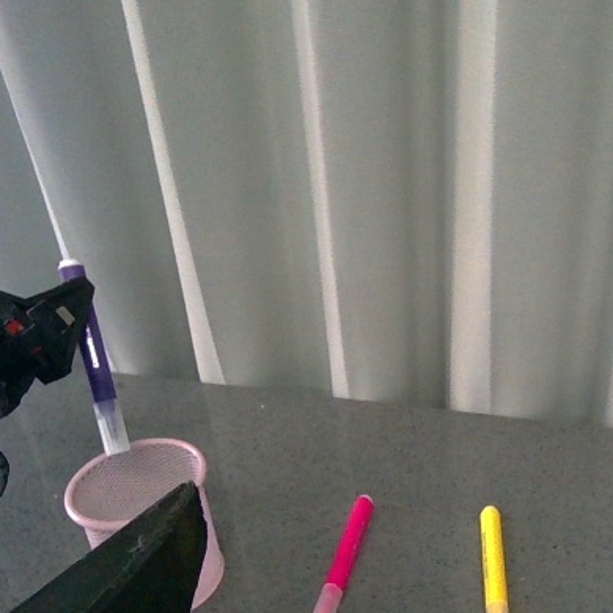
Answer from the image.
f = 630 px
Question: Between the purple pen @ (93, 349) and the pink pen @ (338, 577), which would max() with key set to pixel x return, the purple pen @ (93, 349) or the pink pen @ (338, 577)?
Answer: The pink pen

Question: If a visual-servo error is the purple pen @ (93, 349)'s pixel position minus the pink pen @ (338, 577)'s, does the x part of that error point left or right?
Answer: Left

